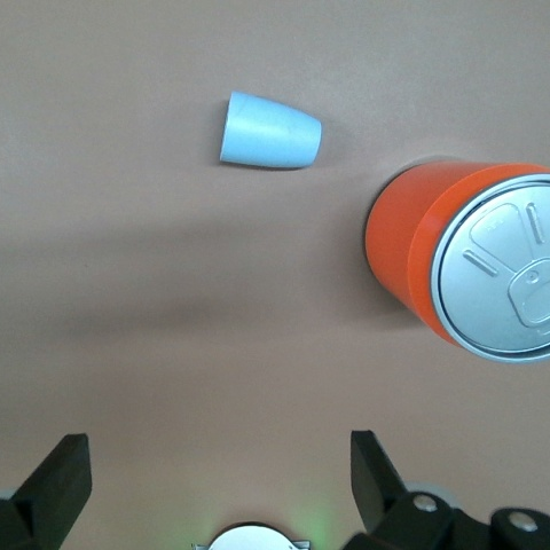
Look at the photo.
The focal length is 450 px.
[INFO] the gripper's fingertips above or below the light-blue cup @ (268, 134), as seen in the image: below
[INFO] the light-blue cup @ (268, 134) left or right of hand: right
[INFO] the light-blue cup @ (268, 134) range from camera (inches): 19.0
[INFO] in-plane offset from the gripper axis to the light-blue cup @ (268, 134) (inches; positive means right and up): [1.3, 6.9]
